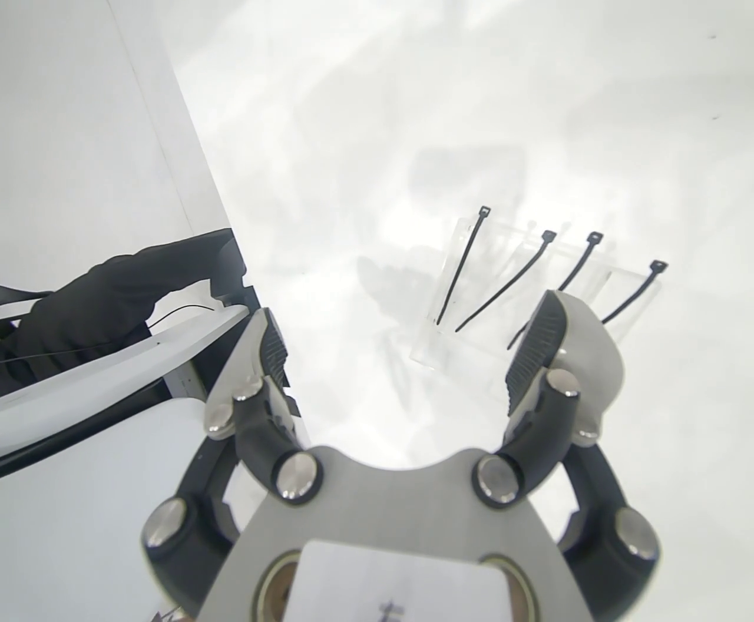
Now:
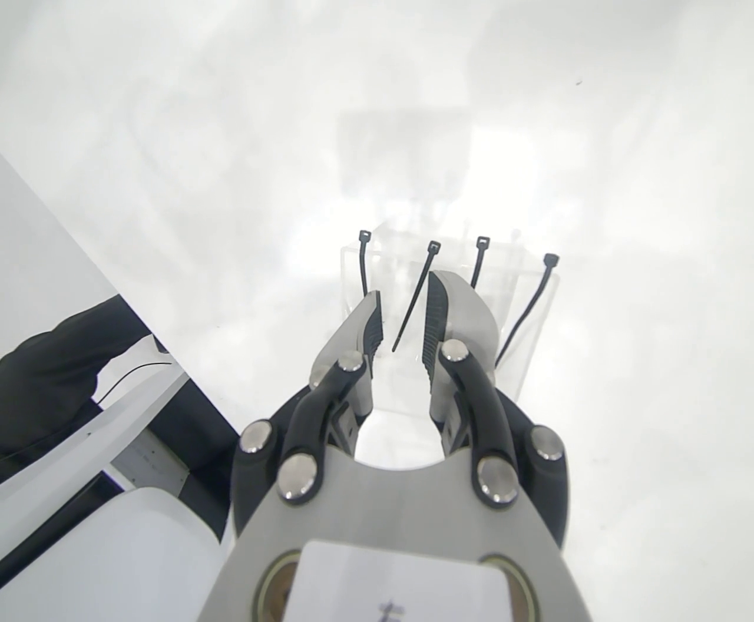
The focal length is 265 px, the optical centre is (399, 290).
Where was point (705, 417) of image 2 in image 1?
out of view
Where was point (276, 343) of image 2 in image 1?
[350, 300]
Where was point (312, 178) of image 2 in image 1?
[436, 157]
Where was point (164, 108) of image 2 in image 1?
[328, 77]
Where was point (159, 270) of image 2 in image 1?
[273, 212]
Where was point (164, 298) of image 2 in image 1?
[268, 237]
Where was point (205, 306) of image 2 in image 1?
[299, 252]
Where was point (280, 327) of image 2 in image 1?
[359, 285]
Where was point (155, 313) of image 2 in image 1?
[255, 249]
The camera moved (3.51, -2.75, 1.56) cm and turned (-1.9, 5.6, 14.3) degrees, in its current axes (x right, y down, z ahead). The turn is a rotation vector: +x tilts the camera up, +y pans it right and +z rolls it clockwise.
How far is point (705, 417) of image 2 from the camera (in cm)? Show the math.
Same point in image 1: out of view, so can't triangulate
Estimated depth ≈ 16.1 cm
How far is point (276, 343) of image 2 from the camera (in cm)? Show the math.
Same point in image 1: (350, 300)
Lens distortion: small
Corrected for the turn = (350, 300) rotated by (1.9, -5.6, -14.3) degrees = (326, 307)
Shift in x = 326 - 276 = 50 px
Pixels from centre = 326 - 399 = -73 px
Depth = (focal length * move right - pixels from centre * move ahead) / shift = (265 * 3.51 - (-73) * 1.56) / 50 = (930.15 - (-113.88)) / 50 = 1044.03 / 50 = 20.9 cm
